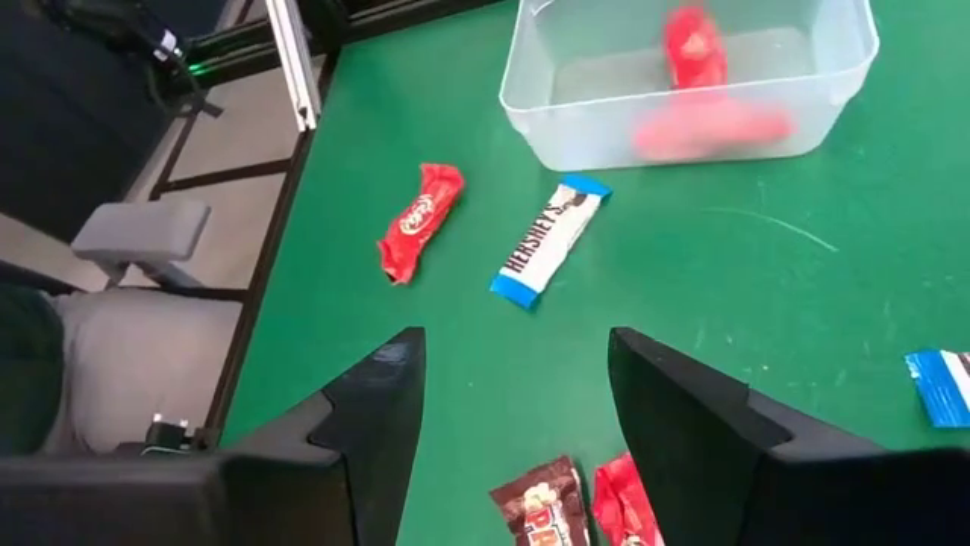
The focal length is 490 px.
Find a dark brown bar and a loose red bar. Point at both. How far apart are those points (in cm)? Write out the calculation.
Dark brown bar: at (541, 510), depth ≈ 22.6 cm
Loose red bar: at (420, 223), depth ≈ 33.3 cm
Gap in the image plane ≈ 15.8 cm
Depth gap = 33.3 − 22.6 = 10.7 cm
Total distance = √(gap in the image plane² + depth gap²) = √(15.8² + 10.7²) = 19.1 cm
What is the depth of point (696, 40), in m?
0.301
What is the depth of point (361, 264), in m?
0.359
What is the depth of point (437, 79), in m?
0.427
